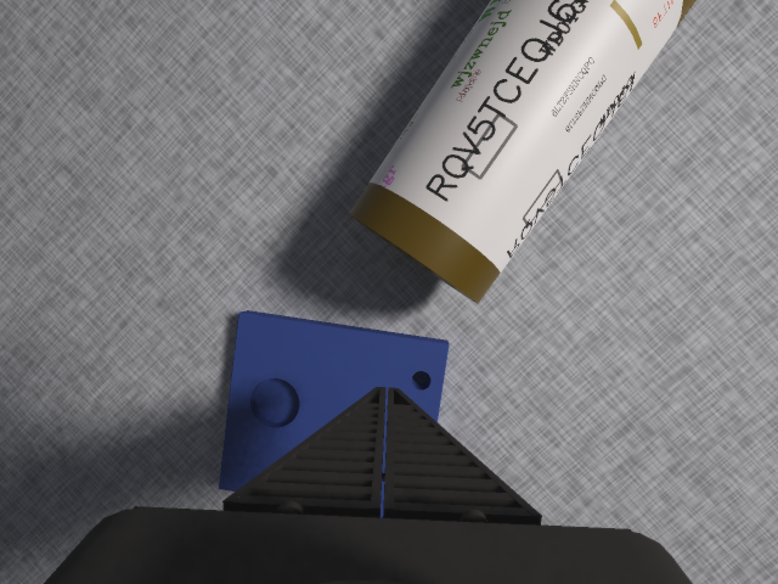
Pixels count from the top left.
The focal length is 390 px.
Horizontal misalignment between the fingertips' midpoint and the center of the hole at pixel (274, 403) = 0.065 metres
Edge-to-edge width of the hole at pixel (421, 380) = 0.009 metres
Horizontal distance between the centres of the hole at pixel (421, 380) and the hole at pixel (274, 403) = 0.074 metres
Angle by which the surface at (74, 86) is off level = 0°
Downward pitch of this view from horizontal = 85°
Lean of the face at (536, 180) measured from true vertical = 51°
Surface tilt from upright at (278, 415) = 89°
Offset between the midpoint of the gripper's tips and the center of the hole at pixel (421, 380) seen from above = 0.016 metres
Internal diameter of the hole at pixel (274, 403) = 0.025 metres
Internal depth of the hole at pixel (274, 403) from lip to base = 0.006 metres
